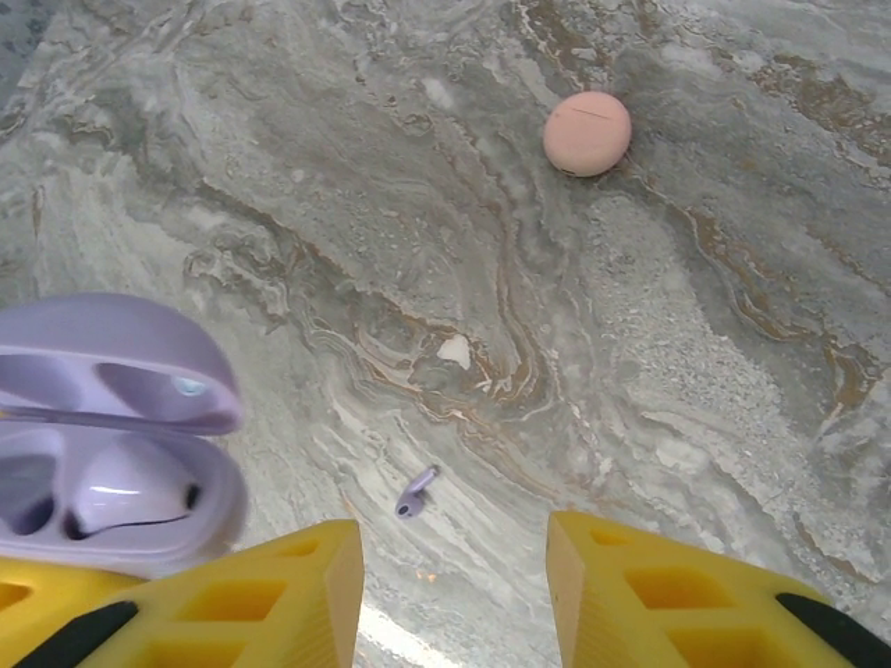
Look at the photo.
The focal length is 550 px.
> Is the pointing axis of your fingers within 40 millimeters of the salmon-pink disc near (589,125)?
no
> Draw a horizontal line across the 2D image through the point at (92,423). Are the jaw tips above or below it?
below
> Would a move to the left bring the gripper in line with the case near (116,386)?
yes
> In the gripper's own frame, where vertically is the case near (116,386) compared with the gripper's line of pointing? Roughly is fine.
up 29 millimeters
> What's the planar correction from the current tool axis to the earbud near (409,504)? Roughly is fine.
left 23 millimeters and down 145 millimeters
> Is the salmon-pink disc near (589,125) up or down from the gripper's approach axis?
up
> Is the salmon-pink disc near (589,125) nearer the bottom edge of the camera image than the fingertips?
no
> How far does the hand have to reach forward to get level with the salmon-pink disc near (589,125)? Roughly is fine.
257 millimeters
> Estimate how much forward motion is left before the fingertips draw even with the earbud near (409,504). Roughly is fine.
161 millimeters
